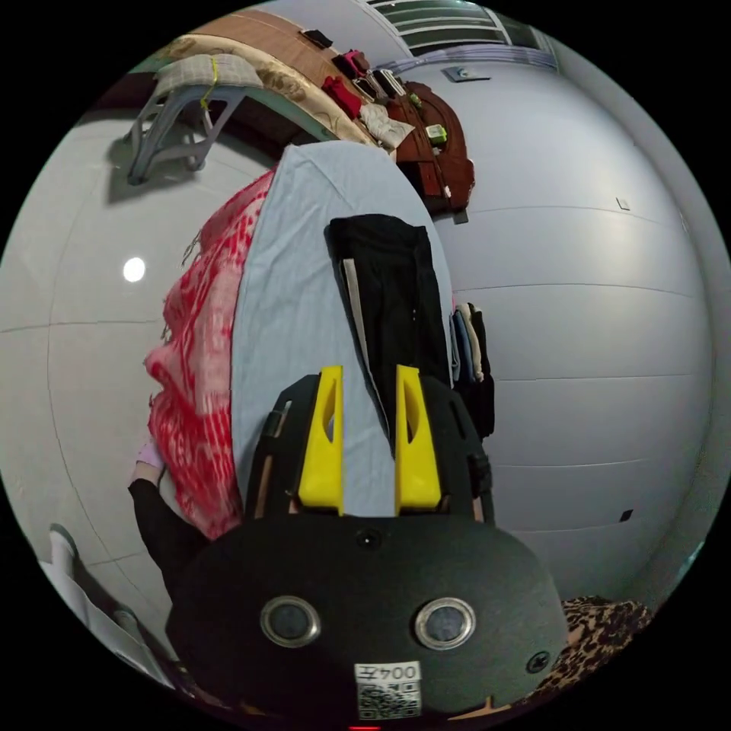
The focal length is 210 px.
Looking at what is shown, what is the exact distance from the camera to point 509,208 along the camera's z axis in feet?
3.299

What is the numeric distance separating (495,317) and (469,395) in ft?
1.993

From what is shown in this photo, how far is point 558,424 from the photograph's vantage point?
3.329 feet

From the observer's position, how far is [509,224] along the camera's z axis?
103.2 cm

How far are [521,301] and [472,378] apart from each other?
0.675 meters

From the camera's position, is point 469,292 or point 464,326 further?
point 469,292

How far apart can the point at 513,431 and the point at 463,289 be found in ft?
3.249

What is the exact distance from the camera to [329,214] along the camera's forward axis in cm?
22.9

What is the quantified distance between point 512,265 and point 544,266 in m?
0.216

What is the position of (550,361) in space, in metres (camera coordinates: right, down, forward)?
(1.102, -0.074, 1.032)

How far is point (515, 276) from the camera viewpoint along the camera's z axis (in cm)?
108.4

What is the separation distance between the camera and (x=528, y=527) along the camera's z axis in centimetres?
109.1

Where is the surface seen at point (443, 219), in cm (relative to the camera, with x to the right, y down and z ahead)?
(53.0, -110.4, 125.5)

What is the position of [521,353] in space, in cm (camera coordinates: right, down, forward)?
(93.8, -12.2, 113.0)

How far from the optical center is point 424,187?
1066mm

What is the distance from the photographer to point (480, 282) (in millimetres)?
1214

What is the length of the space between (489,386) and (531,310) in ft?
2.095

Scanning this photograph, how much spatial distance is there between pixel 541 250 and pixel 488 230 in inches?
14.82

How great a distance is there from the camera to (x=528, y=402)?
112.4 centimetres
